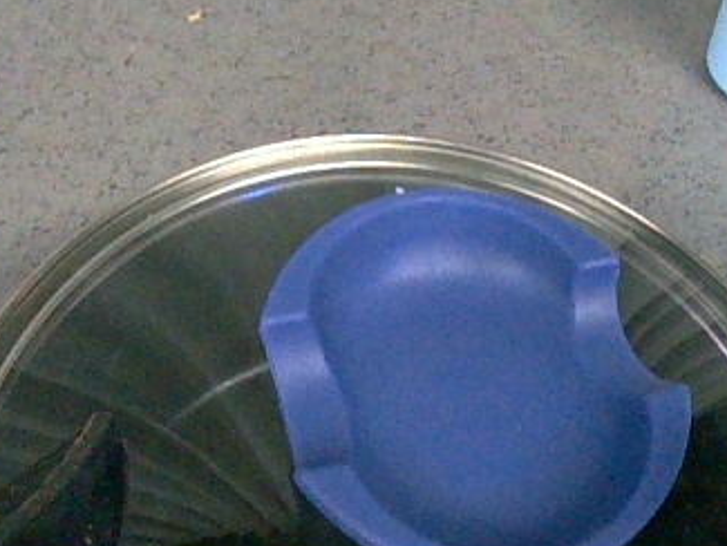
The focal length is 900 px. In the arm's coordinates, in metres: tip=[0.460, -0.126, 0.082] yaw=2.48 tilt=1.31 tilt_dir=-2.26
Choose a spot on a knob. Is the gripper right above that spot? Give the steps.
Knob: pixel (464, 383)
Going straight down, the gripper lands at: (448, 512)
Gap right in the picture: about 0.002 m
Gap up in the picture: about 0.020 m
Picture right, in the arm's axes = (cos(yaw), sin(yaw)) = (cos(2.48), sin(2.48)) = (-0.789, 0.614)
Picture up, in the arm's axes = (-sin(yaw), cos(yaw)) = (-0.614, -0.789)
Move = gap right * picture right + gap up * picture up = 0.002 * (-0.789, 0.614) + 0.020 * (-0.614, -0.789) = (-0.014, -0.015) m
Goal = tip + move = (0.460, -0.126) + (-0.014, -0.015) = (0.446, -0.141) m
Length of the move = sqrt((-0.014)^2 + (-0.015)^2) = 0.021 m
Lined up (within 0.02 m)? 0.021 >= 0.02, so no
